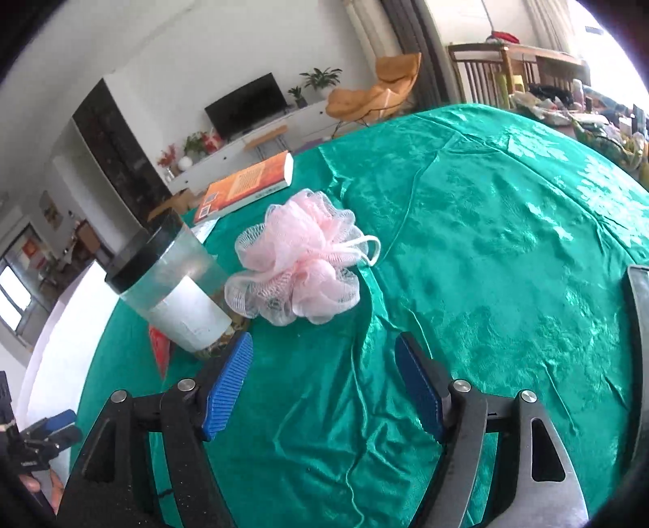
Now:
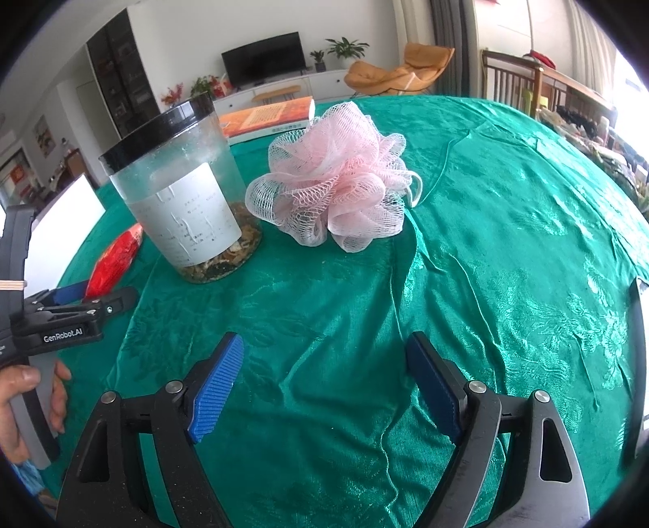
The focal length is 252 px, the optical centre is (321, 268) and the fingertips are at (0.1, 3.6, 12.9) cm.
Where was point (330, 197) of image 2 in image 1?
[290, 286]
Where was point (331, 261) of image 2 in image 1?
[305, 334]
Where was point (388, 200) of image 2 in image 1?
[343, 274]
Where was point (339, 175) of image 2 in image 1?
[294, 266]
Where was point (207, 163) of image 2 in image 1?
[188, 275]
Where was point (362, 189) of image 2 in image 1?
[315, 276]
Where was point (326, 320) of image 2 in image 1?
[304, 385]
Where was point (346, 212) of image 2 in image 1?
[306, 296]
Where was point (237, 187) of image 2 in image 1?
[219, 283]
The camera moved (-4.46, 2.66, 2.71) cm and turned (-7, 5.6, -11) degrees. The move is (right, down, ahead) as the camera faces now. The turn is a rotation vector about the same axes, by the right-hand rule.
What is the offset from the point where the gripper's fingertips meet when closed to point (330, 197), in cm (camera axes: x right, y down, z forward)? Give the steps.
Match in image 1: (290, 286)
Lens distortion: small
With the camera's turn undone = (290, 286) rotated by (7, -5.6, 11) degrees = (265, 247)
Shift in x = 265 - 330 = -65 px
Pixels from centre = 265 - 321 = -56 px
Depth = (focal length * move right - pixels from centre * move ahead) / shift = (252 * (-4.46) - (-56) * 2.71) / (-65) = (-1123.92 - (-151.76)) / (-65) = -972.16 / (-65) = 15.0 cm
Right of the camera = (x - centre x) * depth / focal length = (330 - 321) * 15.0 / 252 = 0.5 cm
Down from the camera = (y - centre y) * depth / focal length = (197 - 268) * 15.0 / 252 = -4.2 cm
Offset = (right, down, depth) - fingertips = (0.5, -4.2, 15.0) - (0.1, 3.6, 12.9) = (0.4, -7.8, 2.1) cm
Is that point where the fingertips would close? no
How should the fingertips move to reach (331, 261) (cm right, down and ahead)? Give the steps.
Match in image 1: (305, 334)
Lens distortion: small
With the camera's turn undone = (305, 334) rotated by (7, -5.6, 11) degrees = (271, 296)
Shift in x = 271 - 331 = -60 px
Pixels from centre = 271 - 321 = -50 px
Depth = (focal length * move right - pixels from centre * move ahead) / shift = (252 * (-4.46) - (-50) * 2.71) / (-60) = (-1123.92 - (-135.5)) / (-60) = -988.42 / (-60) = 16.5 cm
Right of the camera = (x - centre x) * depth / focal length = (331 - 321) * 16.5 / 252 = 0.7 cm
Down from the camera = (y - centre y) * depth / focal length = (261 - 268) * 16.5 / 252 = -0.5 cm
Offset = (right, down, depth) - fingertips = (0.7, -0.5, 16.5) - (0.1, 3.6, 12.9) = (0.6, -4.1, 3.6) cm
Is that point where the fingertips would close? no
